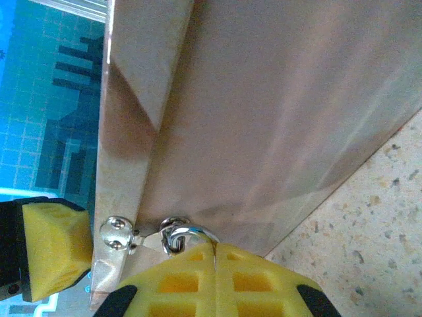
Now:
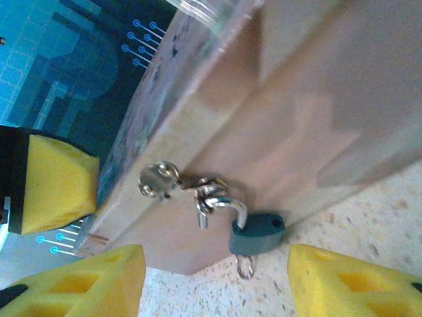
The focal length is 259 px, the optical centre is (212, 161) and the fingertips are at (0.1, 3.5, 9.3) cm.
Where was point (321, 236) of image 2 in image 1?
[310, 248]
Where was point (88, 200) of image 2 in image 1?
[75, 259]
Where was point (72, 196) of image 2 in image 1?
[61, 259]
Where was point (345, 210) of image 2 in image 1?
[326, 215]
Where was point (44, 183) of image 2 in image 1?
[39, 251]
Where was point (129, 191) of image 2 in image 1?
[100, 248]
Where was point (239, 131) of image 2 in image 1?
[170, 170]
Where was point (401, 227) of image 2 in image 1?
[380, 227]
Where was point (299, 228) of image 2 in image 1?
[290, 242]
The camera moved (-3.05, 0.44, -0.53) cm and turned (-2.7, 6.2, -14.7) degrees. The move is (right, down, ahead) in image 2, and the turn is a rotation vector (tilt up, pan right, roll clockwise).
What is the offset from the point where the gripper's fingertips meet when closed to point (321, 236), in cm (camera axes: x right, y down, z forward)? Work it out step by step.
Same point in image 1: (310, 248)
Lens distortion: small
Corrected for the turn = (310, 248) rotated by (2.7, -6.2, 14.7) degrees = (256, 250)
Disparity in x = 256 - 321 = -65 px
Pixels from centre = 256 - 212 = 44 px
Depth = (focal length × move right - pixels from centre × move ahead) / disparity = (259 × (-3.05) - 44 × (-0.53)) / (-65) = (-789.95 - (-23.32)) / (-65) = -766.63 / (-65) = 11.8 cm
Right of the camera = (x - centre x) × depth / focal length = (321 - 212) × 11.8 / 259 = 5.0 cm
Down from the camera = (y - centre y) × depth / focal length = (236 - 161) × 11.8 / 259 = 3.4 cm
From the fingertips = (right, down, depth) - fingertips = (5.0, 3.4, 11.8) - (0.1, 3.5, 9.3) = (4.9, -0.1, 2.5) cm
Between the fingers? no
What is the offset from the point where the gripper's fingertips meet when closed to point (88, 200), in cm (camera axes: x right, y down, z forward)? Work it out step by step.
Same point in image 1: (75, 259)
Lens distortion: small
Corrected for the turn = (75, 259) rotated by (2.7, -6.2, 14.7) degrees = (19, 208)
Disparity in x = 19 - 88 = -69 px
Pixels from centre = 19 - 212 = -193 px
Depth = (focal length × move right - pixels from centre × move ahead) / disparity = (259 × (-3.05) - (-193) × (-0.53)) / (-69) = (-789.95 - 102.29) / (-69) = -892.24 / (-69) = 12.9 cm
Right of the camera = (x - centre x) × depth / focal length = (88 - 212) × 12.9 / 259 = -6.2 cm
Down from the camera = (y - centre y) × depth / focal length = (200 - 161) × 12.9 / 259 = 1.9 cm
From the fingertips = (right, down, depth) - fingertips = (-6.2, 1.9, 12.9) - (0.1, 3.5, 9.3) = (-6.3, -1.6, 3.6) cm
Between the fingers? no
